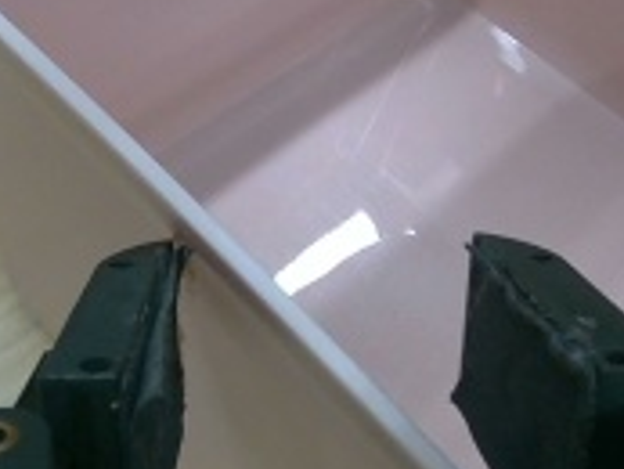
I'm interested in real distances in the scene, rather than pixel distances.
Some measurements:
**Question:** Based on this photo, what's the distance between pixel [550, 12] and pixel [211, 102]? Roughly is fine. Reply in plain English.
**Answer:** Best guess: 13 cm.

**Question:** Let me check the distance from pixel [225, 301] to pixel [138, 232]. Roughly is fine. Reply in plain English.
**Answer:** I'd say 2 cm.

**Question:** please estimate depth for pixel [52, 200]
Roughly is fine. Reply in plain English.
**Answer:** The camera is 14 cm from pixel [52, 200].

